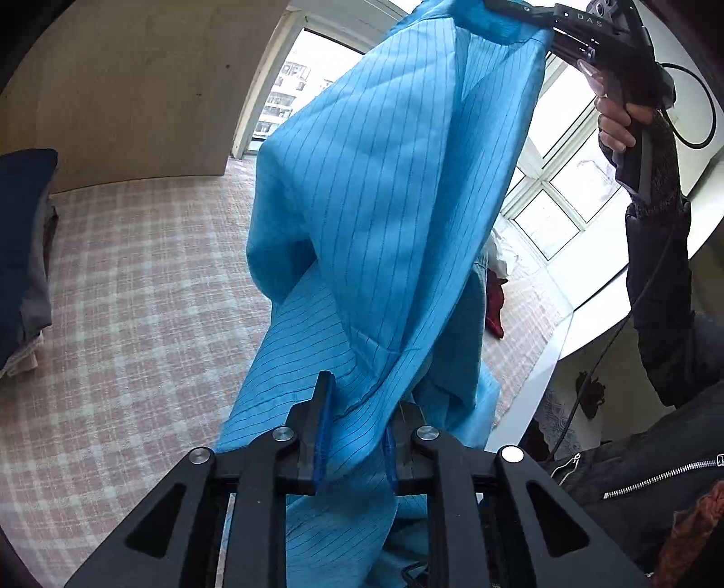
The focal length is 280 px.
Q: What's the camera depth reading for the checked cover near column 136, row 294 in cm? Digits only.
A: 24.7
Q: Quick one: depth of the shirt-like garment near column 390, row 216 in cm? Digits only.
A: 8.8
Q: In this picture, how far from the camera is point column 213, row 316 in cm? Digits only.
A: 28.9
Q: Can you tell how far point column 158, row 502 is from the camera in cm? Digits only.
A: 4.2
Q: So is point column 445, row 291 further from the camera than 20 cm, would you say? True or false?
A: False.
